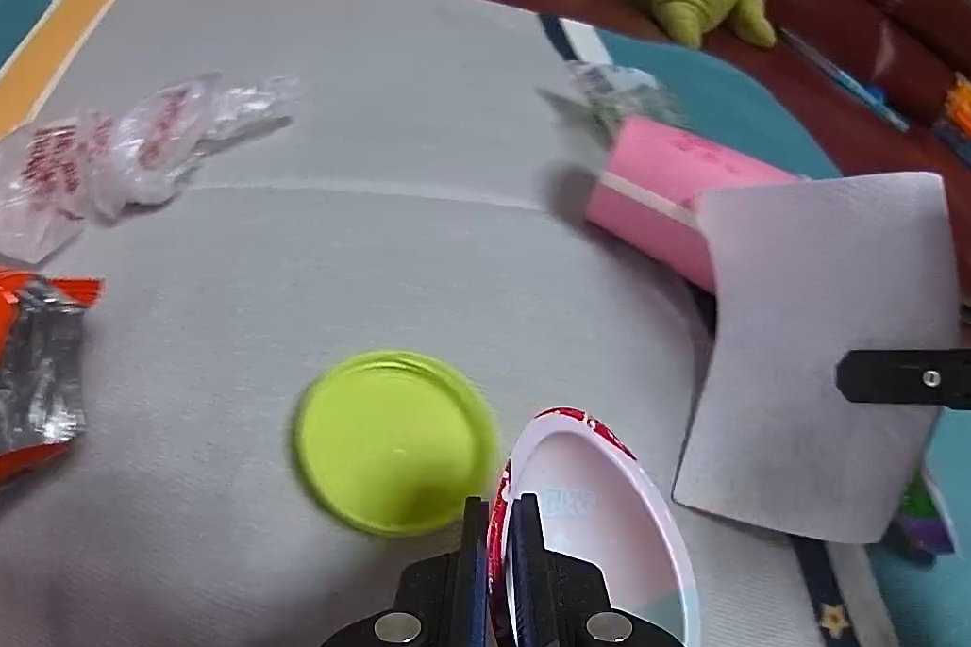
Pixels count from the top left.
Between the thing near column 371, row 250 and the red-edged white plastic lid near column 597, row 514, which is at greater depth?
The thing near column 371, row 250, I'd say.
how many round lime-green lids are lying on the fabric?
just one
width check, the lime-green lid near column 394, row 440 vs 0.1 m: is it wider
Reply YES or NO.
NO
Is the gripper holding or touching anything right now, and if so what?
Yes, its jaws are pinching the rim of a white, dish-like plastic piece with red on its edge.
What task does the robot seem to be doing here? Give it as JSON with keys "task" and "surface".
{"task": "picking up or placing an item among scattered objects", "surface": "mostly grey fabric"}
